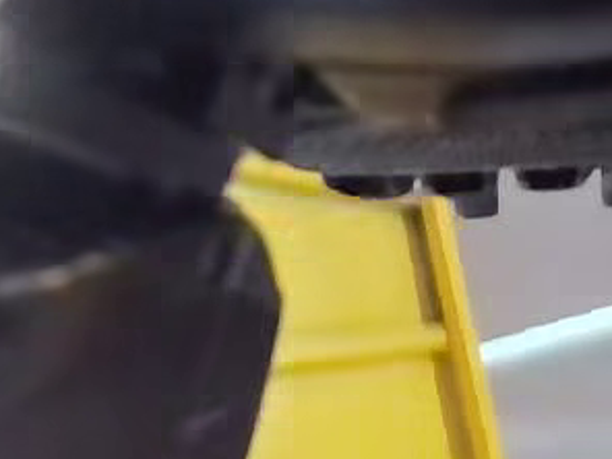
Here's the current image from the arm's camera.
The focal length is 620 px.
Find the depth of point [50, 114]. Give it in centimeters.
5.5
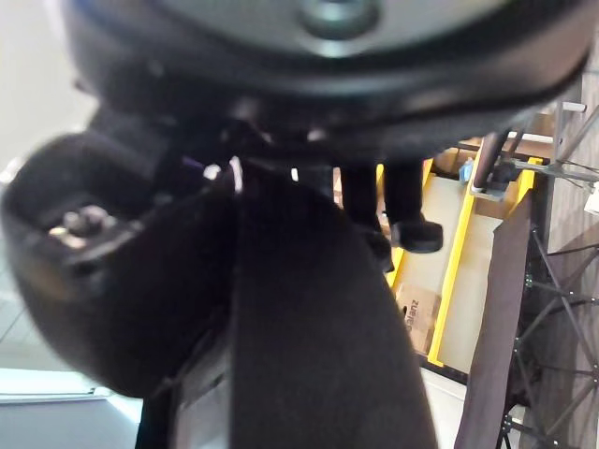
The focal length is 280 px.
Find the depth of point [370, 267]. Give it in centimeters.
6.3
